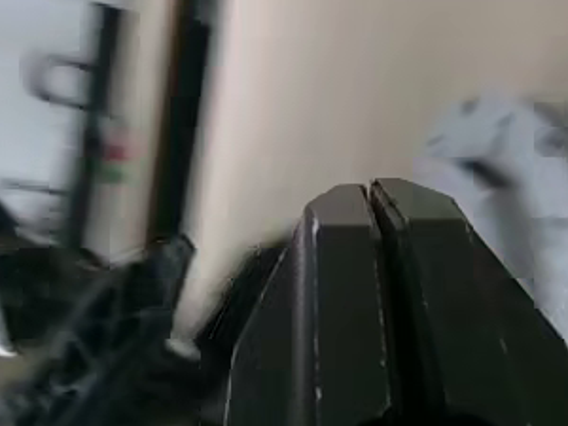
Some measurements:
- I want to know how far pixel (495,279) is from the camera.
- Roughly 73 millimeters
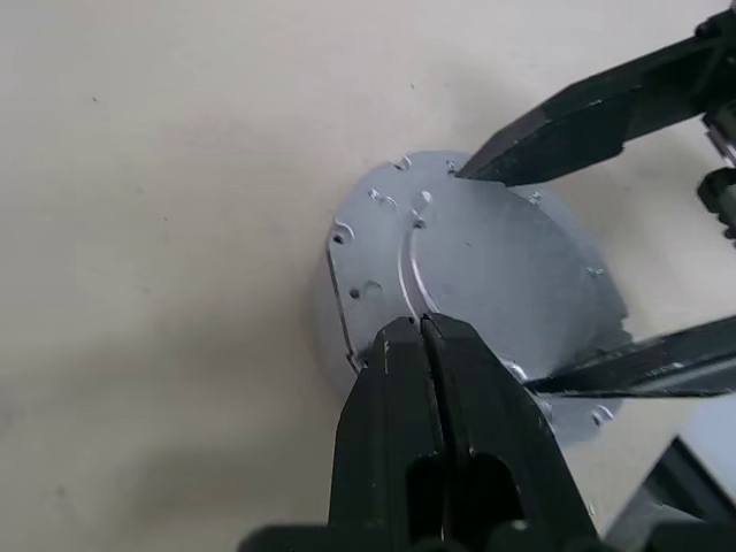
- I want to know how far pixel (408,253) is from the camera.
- Roughly 119 millimeters
